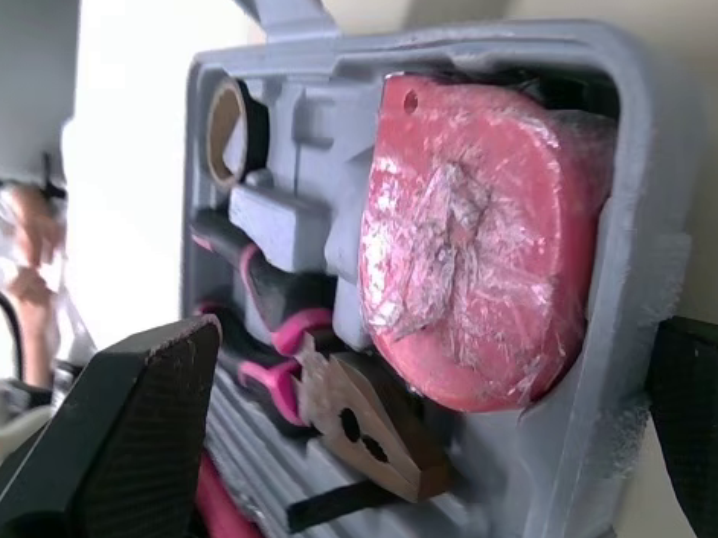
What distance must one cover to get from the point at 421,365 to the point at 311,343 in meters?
0.050

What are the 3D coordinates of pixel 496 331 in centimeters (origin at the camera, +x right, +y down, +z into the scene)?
(2.1, 1.0, 9.3)

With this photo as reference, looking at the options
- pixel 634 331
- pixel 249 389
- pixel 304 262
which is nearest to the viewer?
pixel 634 331

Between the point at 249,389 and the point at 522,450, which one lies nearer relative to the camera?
the point at 522,450

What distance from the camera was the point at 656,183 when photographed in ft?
0.243

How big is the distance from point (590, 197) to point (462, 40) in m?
0.041

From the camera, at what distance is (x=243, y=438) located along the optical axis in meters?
0.209

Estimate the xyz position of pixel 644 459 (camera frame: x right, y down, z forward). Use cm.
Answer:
(5.0, 3.3, 10.3)

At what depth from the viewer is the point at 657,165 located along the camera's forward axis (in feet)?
0.241

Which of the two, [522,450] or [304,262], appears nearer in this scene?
[522,450]

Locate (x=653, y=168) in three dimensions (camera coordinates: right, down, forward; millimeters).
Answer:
(36, -12, 73)

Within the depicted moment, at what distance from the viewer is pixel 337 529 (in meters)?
0.153

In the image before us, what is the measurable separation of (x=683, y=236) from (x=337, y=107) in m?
0.095

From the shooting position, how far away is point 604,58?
3.09 inches

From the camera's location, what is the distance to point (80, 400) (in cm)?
6.8

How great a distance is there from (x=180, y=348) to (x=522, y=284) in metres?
0.049

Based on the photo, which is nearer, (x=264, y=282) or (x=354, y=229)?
(x=354, y=229)

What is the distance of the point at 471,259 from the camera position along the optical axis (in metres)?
0.097

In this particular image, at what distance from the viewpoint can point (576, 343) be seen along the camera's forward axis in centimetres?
8.4

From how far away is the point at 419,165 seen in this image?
108 mm

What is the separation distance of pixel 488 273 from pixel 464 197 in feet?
0.044

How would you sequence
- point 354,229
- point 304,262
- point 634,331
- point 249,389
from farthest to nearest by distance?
1. point 249,389
2. point 304,262
3. point 354,229
4. point 634,331

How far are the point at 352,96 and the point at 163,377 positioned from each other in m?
0.093
